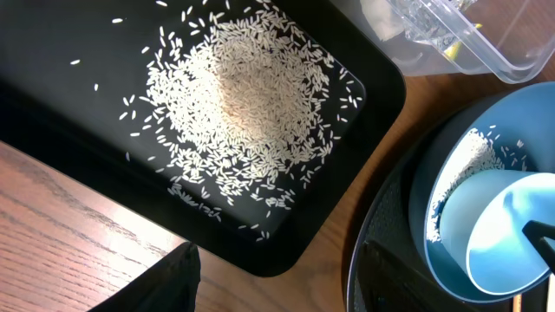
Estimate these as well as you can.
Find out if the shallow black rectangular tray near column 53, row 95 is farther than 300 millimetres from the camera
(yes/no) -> no
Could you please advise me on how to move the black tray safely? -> Please keep it level and move it slowly so that the loose grains on it don't slide or spill.
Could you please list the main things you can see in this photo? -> I can see a black tray with white grains on it, a blue bowl holding a light blue cup and more grains, a clear plastic container, and a wooden surface.
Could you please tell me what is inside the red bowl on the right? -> The bowl on the right is actually blue rather than red, and it holds a light blue cup and some white grains.
